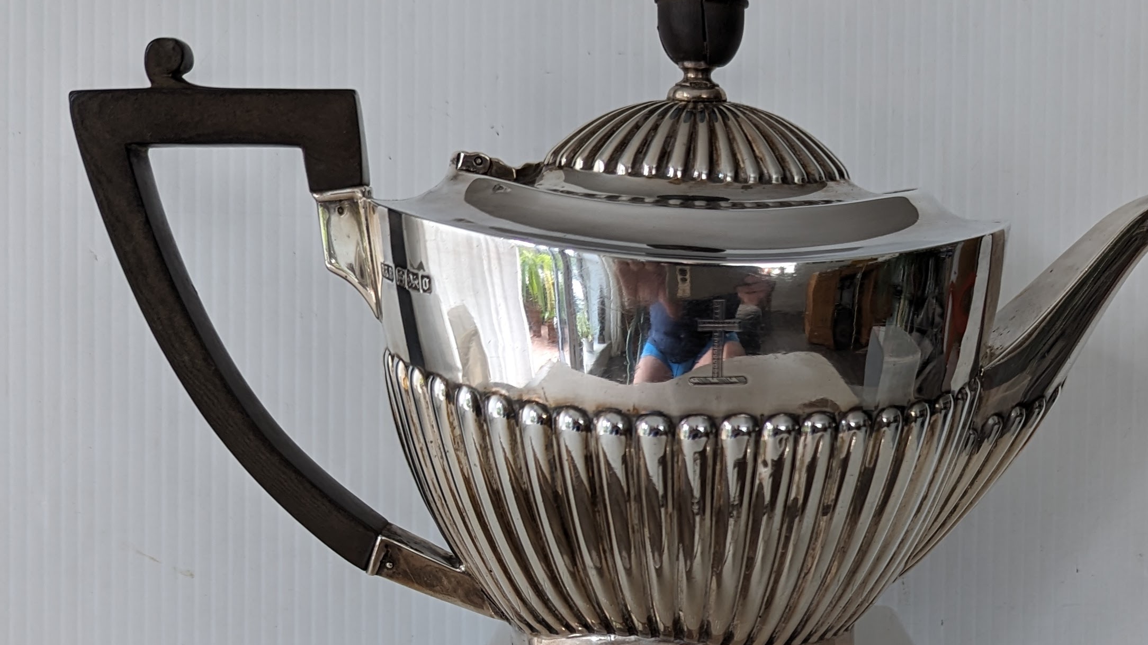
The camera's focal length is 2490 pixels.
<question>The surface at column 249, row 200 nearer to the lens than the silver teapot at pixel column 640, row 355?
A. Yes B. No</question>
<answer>B</answer>
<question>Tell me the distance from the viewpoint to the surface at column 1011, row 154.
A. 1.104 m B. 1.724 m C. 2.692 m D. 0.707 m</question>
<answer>D</answer>
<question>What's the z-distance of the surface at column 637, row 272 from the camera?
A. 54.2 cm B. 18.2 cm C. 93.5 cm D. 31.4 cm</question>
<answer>A</answer>
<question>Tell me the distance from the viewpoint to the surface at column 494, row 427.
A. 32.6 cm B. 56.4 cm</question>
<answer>B</answer>
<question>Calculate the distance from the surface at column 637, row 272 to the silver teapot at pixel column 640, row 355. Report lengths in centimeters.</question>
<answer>1.9 cm</answer>
